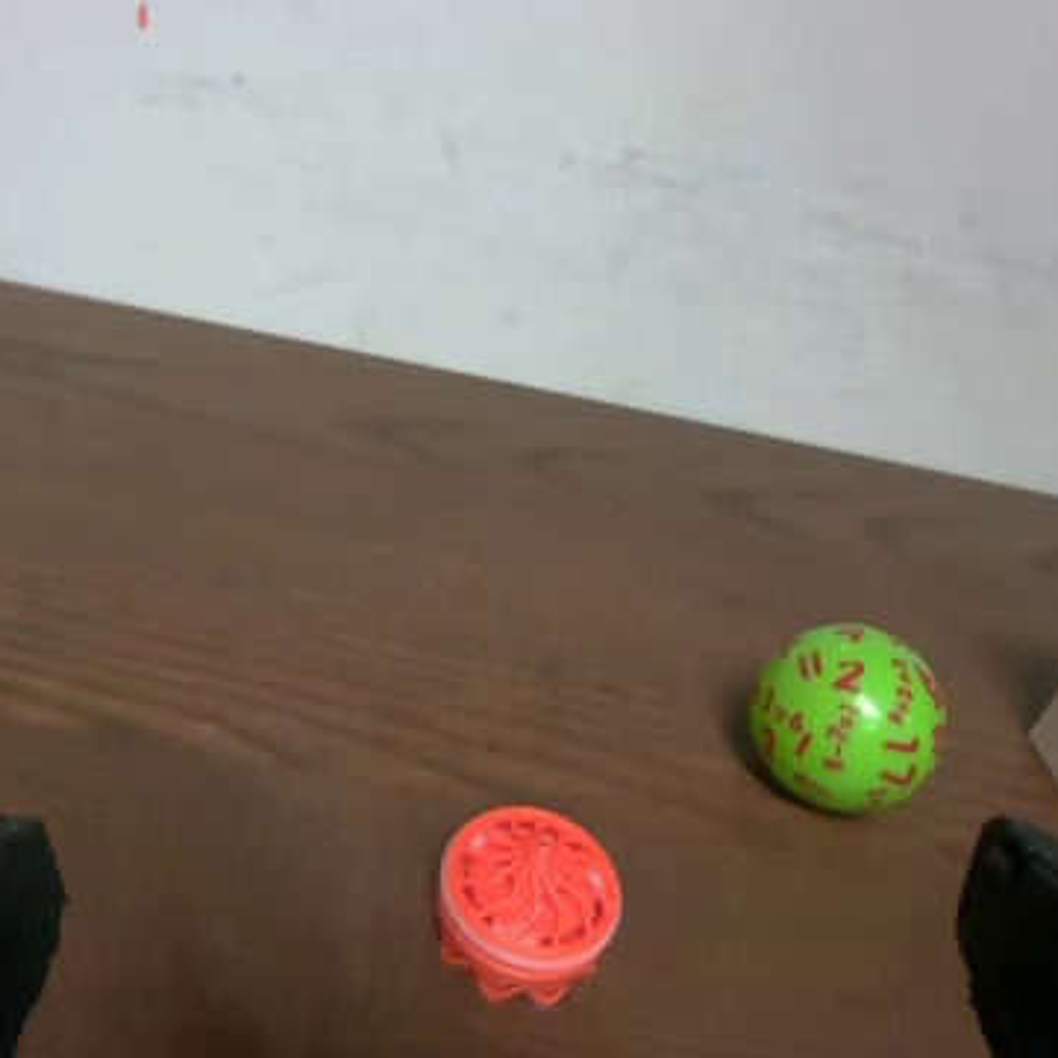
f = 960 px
The physical width of the green numbered ball comes out to 60 mm.
The range from the camera to the green numbered ball is 316 mm.
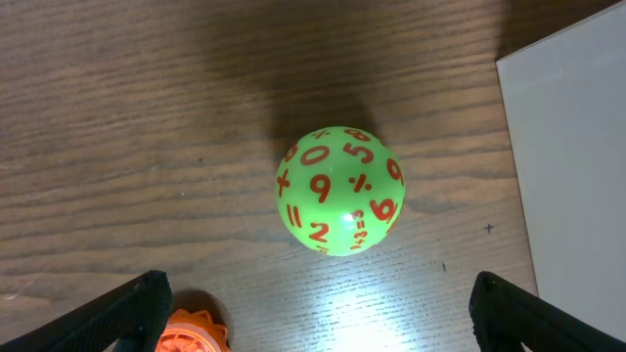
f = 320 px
The range from the camera to the green numbered ball is 135 mm.
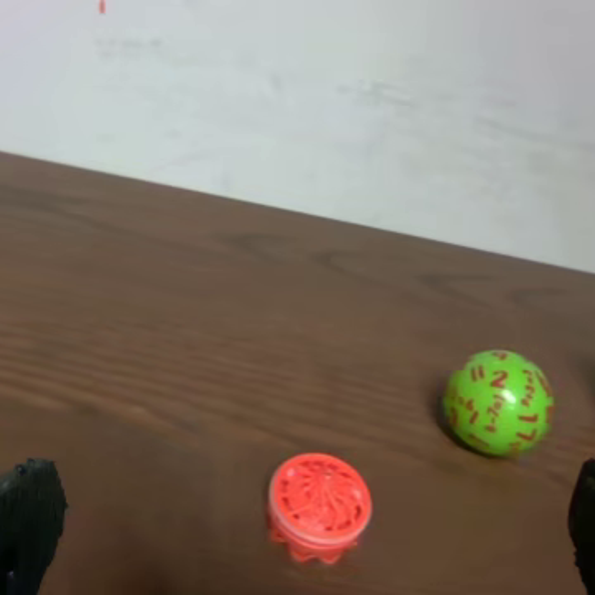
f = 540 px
The range from the camera to the green numbered ball is 317 mm.
